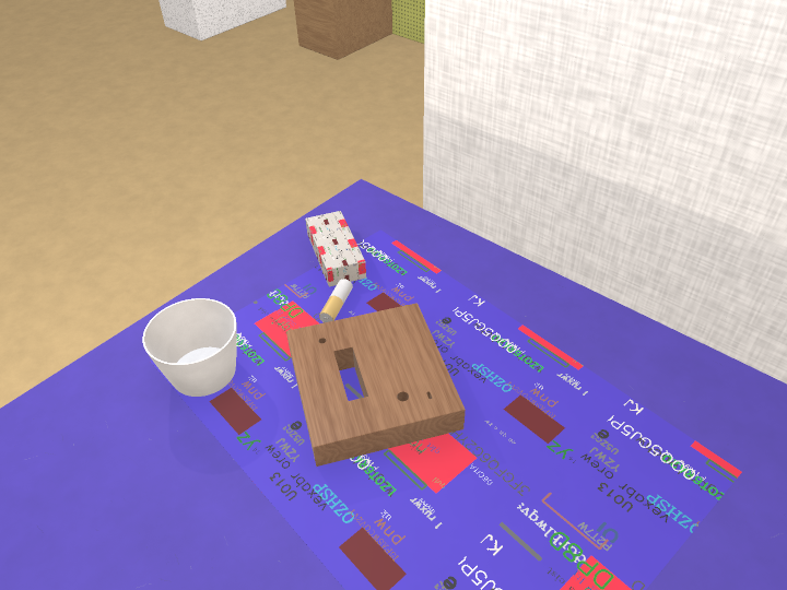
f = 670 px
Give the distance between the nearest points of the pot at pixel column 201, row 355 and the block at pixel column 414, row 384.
6.0 cm
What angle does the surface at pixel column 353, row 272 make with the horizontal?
90°
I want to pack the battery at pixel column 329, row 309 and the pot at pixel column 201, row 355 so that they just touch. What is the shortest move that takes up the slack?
11.7 cm
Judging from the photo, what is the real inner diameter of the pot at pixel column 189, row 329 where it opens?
10.4 cm
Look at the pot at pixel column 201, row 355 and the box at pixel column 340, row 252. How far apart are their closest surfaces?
16.2 cm
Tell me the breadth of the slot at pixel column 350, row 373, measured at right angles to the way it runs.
2.4 cm
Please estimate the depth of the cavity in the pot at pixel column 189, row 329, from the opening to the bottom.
7.2 cm
